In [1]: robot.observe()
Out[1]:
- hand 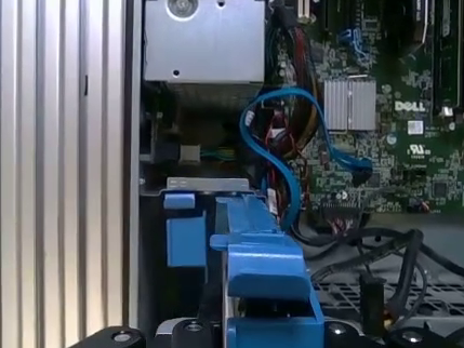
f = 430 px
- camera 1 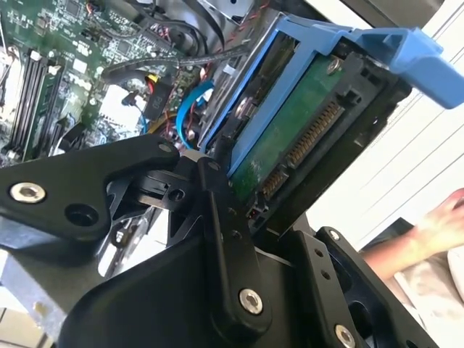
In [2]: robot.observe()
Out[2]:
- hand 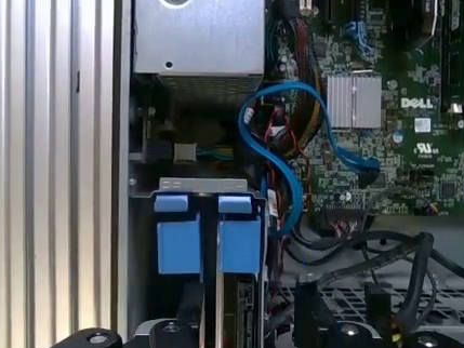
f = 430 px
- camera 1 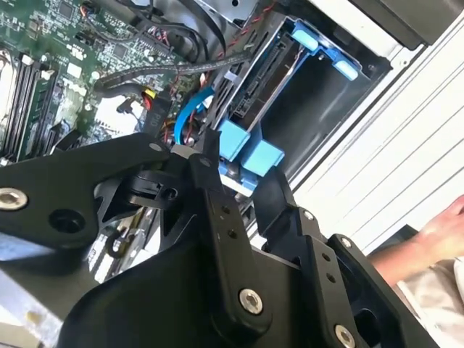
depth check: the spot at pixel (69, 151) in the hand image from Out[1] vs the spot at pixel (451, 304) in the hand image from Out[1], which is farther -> spot at pixel (69, 151) in the hand image from Out[1]
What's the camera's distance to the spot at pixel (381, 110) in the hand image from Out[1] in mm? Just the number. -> 372
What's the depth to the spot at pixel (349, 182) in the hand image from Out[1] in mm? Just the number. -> 372
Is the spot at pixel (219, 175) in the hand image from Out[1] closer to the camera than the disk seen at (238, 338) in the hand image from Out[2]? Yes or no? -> no
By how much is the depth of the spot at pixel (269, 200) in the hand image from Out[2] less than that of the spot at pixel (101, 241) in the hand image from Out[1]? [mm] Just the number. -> 83
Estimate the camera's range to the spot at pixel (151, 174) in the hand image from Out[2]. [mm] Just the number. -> 234
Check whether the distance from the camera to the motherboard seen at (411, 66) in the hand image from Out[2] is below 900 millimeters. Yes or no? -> yes
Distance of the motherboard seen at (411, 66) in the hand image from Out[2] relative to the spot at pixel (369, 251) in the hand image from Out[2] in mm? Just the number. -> 156
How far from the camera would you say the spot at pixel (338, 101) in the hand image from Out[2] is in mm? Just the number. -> 346
